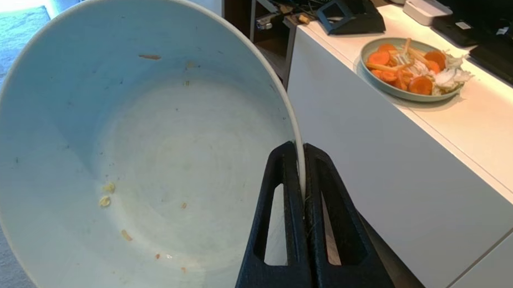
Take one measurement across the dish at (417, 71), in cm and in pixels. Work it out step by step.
Real size ≈ 19.6 cm
Edge pixels: (361, 54), (462, 85)
Size in pixels = √((462 - 361)² + (85 - 54)²) = 106 px
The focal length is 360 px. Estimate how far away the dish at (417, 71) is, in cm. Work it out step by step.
Distance from the camera = focal length × real size / size in pixels = 360 × 19.6 / 106 = 66.6 cm
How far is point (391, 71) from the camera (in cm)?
65.1
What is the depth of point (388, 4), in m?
0.921
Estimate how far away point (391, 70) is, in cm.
65.2
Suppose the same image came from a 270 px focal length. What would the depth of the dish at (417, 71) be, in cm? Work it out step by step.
Distance from the camera = focal length × real size / size in pixels = 270 × 19.6 / 106 = 49.9 cm
